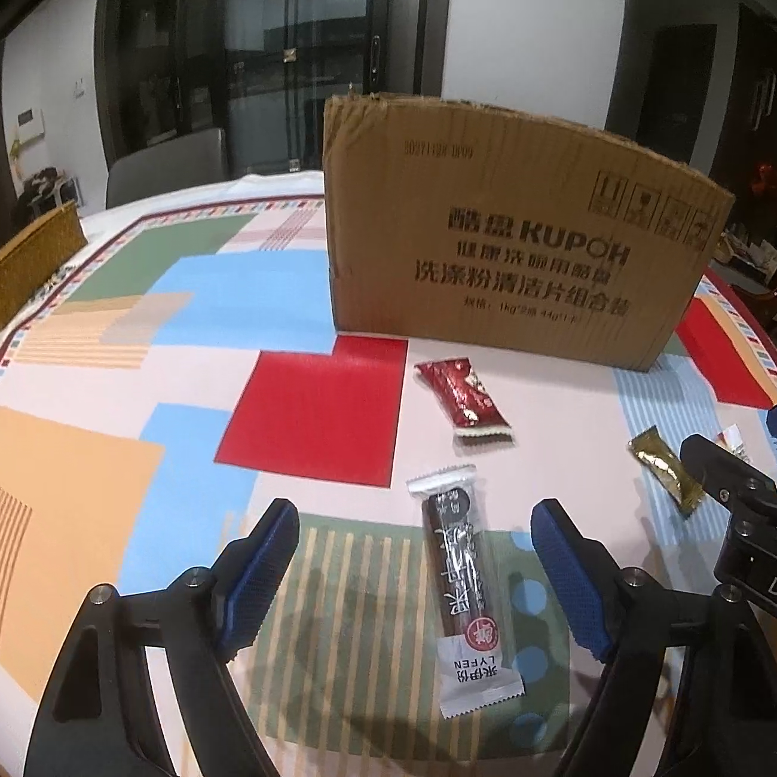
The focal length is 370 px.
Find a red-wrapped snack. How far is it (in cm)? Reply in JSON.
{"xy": [461, 392], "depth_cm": 19.1}
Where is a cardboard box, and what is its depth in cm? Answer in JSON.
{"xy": [480, 225], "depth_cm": 17.0}
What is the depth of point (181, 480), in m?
0.164
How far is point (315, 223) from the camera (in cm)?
37.3
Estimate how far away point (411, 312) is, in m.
0.221
